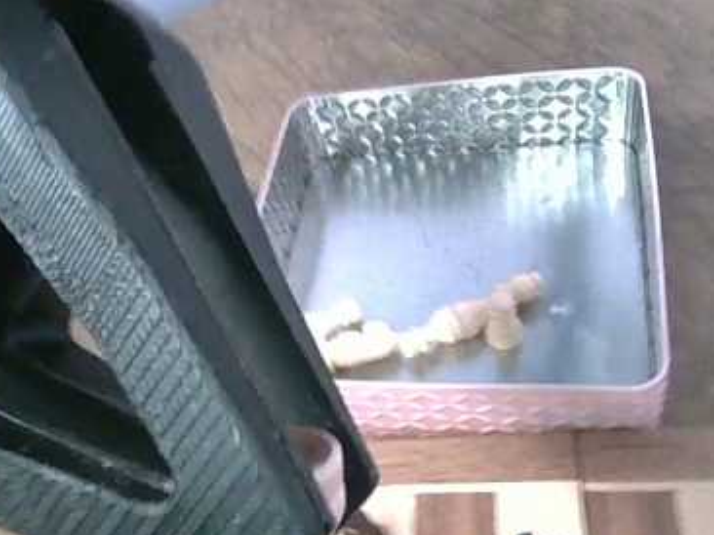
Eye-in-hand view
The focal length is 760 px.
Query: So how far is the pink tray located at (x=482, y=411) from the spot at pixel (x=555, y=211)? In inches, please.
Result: 5.2
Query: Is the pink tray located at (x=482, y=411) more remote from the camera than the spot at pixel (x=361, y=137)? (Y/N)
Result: N
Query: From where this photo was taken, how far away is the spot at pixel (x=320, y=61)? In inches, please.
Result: 19.9
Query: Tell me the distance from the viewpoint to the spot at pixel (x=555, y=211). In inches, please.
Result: 15.0
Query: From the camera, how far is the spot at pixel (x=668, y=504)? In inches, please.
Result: 10.3
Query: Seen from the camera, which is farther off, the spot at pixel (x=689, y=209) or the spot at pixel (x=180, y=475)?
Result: spot at pixel (x=689, y=209)
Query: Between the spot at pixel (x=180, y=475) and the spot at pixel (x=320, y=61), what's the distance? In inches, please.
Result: 18.0
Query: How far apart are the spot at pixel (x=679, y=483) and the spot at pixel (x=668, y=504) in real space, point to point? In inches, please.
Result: 0.4
